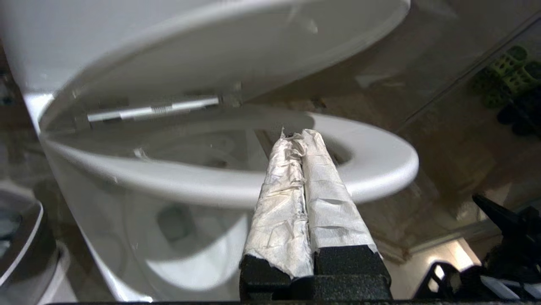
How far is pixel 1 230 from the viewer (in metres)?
0.513

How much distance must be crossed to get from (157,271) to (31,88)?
1.341ft

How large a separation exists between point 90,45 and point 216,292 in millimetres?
525

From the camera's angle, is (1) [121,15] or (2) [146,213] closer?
(1) [121,15]

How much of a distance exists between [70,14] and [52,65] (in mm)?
99

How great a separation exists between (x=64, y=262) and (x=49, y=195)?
0.196 meters

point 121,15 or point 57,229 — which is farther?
point 57,229

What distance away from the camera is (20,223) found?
0.494 meters

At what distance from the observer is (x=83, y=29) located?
0.418 m

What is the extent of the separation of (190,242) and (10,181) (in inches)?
22.00

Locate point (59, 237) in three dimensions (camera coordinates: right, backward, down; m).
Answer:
(-0.554, -0.710, 0.214)

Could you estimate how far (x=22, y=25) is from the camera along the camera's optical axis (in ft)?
1.232

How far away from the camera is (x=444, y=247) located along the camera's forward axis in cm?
118.1

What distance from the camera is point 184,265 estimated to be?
1.988ft

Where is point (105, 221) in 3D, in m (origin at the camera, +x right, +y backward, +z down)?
(-0.273, -0.448, 0.110)

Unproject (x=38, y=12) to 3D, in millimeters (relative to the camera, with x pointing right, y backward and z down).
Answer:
(-317, -371, -193)

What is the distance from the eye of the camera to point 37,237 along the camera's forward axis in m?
0.485

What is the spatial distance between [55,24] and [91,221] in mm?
294

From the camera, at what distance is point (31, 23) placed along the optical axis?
1.240 ft

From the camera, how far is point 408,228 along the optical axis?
1.210 m

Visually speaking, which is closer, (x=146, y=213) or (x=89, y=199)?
(x=89, y=199)
